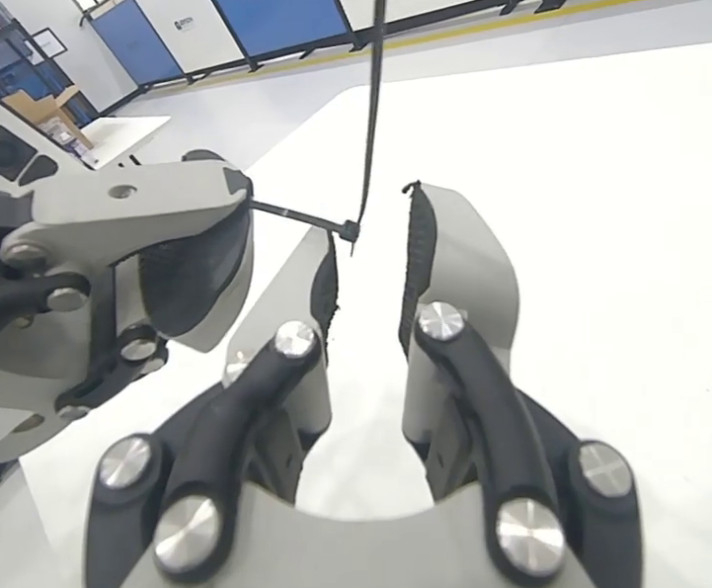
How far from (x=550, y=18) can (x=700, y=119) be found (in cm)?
212.7

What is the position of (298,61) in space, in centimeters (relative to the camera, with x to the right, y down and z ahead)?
(-41.3, -180.4, 321.1)

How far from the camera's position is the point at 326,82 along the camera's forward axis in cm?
261.9

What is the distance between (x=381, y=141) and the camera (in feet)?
1.574

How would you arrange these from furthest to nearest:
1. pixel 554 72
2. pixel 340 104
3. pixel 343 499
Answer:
1. pixel 340 104
2. pixel 554 72
3. pixel 343 499

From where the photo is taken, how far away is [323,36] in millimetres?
3026

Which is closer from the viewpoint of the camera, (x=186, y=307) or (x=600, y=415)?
(x=186, y=307)

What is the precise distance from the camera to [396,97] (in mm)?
550

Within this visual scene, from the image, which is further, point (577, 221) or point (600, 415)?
point (577, 221)

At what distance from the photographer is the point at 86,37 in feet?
14.172

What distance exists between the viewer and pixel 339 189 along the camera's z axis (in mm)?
448

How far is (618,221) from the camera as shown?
0.271m

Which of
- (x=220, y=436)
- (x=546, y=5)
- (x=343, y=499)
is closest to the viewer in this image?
(x=220, y=436)

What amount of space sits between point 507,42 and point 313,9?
158.6cm

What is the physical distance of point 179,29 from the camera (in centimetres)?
384.1

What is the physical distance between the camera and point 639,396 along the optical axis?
0.681 ft

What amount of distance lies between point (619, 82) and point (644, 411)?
0.307 m

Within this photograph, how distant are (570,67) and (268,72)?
3.392m

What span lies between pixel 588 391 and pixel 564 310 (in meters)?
0.050

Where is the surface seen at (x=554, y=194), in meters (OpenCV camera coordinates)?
(0.148, -0.075, 0.311)

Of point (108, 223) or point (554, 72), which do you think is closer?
point (108, 223)

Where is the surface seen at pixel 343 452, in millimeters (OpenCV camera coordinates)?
(-4, 83, 256)

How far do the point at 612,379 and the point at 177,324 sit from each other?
198 mm
